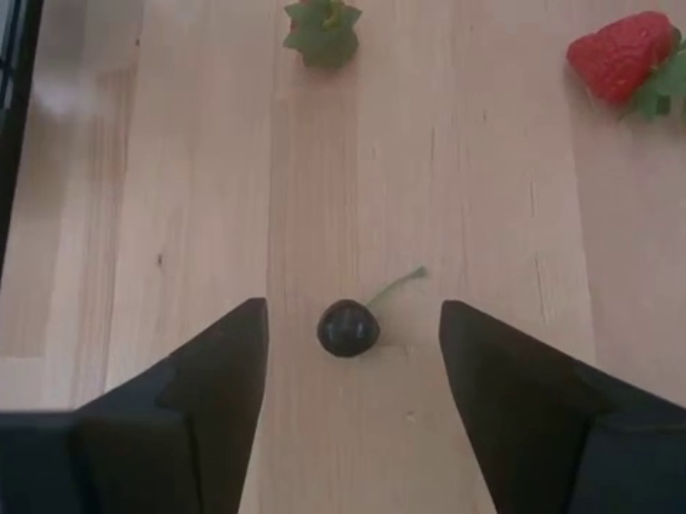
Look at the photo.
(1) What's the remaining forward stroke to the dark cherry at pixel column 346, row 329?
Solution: To be level with the dark cherry at pixel column 346, row 329, the gripper must still advance 0.076 meters.
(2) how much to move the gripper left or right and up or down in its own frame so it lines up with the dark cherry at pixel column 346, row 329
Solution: The sideways and vertical offset from the gripper's axis to the dark cherry at pixel column 346, row 329 is 0.005 meters right and 0.041 meters down.
